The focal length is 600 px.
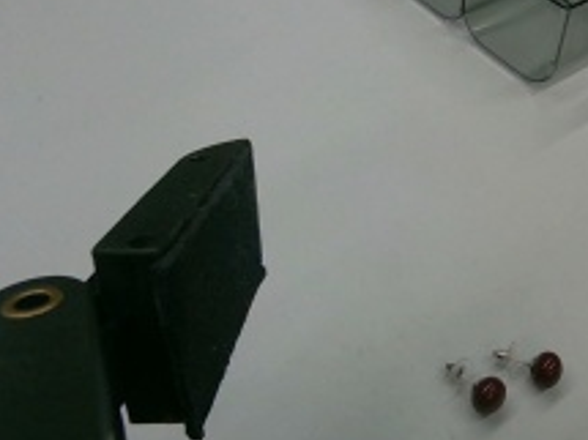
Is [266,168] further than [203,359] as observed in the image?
Yes

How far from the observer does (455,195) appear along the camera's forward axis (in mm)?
226

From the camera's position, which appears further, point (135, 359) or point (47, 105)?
point (47, 105)

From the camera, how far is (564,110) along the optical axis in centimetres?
24.5

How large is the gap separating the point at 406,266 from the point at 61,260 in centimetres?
12.6

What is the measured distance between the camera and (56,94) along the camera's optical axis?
0.299m

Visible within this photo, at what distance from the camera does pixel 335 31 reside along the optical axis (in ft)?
0.993

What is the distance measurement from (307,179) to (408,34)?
10.6 centimetres

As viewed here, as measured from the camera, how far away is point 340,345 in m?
0.195

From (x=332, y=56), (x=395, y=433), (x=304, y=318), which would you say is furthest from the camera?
(x=332, y=56)

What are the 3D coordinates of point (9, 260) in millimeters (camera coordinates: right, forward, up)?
(-102, 239, -15)

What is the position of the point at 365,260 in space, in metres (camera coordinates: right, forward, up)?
(0.026, 0.213, -0.015)

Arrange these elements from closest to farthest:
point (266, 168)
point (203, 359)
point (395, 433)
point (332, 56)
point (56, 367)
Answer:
point (56, 367) < point (203, 359) < point (395, 433) < point (266, 168) < point (332, 56)

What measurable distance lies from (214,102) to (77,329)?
0.713 ft

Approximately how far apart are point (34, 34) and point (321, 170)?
18.6cm

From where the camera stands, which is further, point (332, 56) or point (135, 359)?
point (332, 56)

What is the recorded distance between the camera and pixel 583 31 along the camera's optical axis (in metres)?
0.234

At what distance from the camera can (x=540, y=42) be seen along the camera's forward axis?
0.785ft

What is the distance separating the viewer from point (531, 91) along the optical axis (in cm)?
25.6

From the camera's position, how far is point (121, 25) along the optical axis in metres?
0.328

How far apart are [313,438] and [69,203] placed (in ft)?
0.457

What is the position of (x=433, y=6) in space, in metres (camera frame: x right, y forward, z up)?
(0.072, 0.299, 0.111)

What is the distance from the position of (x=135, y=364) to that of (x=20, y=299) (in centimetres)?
1.6
